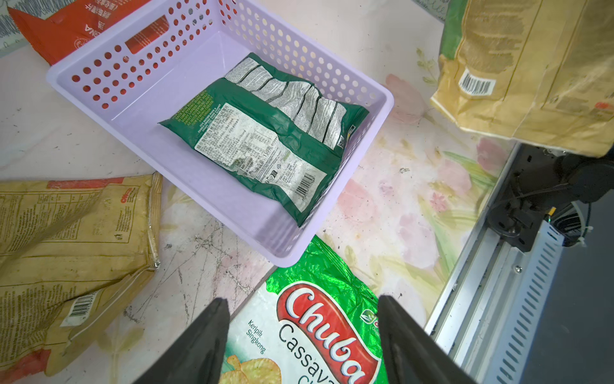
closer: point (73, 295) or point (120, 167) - Point (73, 295).
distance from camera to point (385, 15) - 47 centimeters.
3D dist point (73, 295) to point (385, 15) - 67 centimeters.
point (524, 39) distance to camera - 22 centimeters.
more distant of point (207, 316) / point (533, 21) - Point (533, 21).
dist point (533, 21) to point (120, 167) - 51 centimeters.
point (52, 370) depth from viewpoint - 19 centimeters.
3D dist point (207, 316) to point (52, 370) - 25 centimeters.
